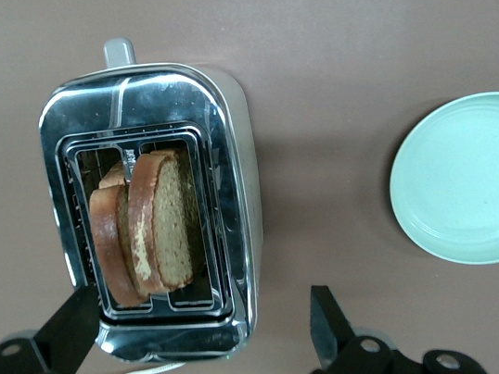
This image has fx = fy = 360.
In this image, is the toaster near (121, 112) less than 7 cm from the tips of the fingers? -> no
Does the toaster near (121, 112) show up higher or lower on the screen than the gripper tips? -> higher
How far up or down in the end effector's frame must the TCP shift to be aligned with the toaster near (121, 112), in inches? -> 3.3 in up
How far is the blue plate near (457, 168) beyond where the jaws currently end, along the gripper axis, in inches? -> 9.9 in
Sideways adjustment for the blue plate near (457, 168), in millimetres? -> 274 mm to the right
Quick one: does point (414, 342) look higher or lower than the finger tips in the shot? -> lower
